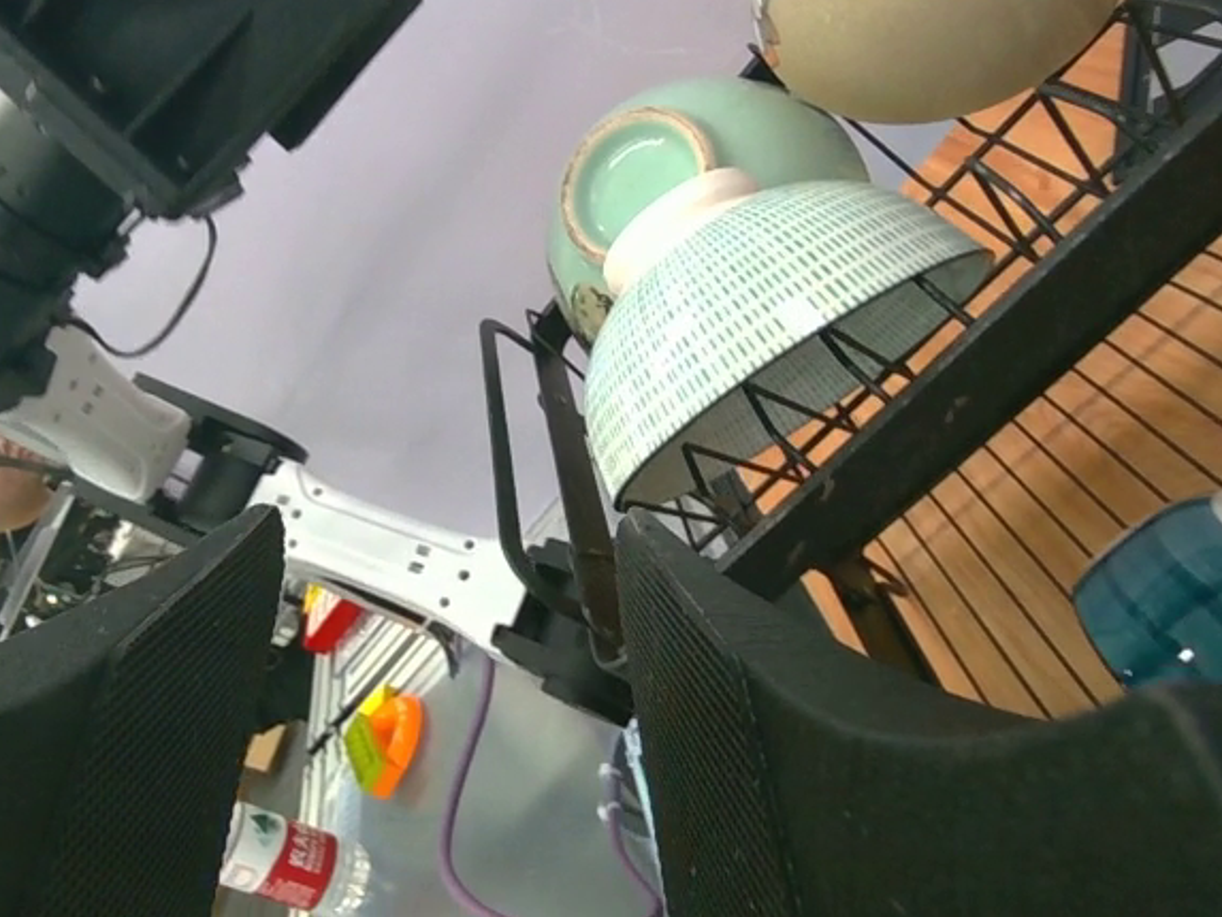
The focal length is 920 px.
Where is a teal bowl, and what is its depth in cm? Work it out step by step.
Position in the image: (709, 122)
Opposite edges: (549, 257), (806, 105)
Apparent size = √((806 − 549)² + (257 − 105)²) = 299 px
Actual size ≈ 9.9 cm
Depth = focal length × actual size / apparent size = 920 × 9.9 / 299 = 30.5 cm
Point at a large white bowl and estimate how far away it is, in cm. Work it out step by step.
Position in the image: (802, 263)
Opposite edges: (589, 437), (924, 208)
Apparent size = √((924 − 589)² + (437 − 208)²) = 406 px
Actual size ≈ 9.4 cm
Depth = focal length × actual size / apparent size = 920 × 9.4 / 406 = 21.3 cm
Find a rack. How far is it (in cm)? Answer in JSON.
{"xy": [1174, 188], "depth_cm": 16.7}
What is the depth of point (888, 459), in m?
0.20
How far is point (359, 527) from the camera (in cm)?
53.1
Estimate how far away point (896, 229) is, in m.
0.20
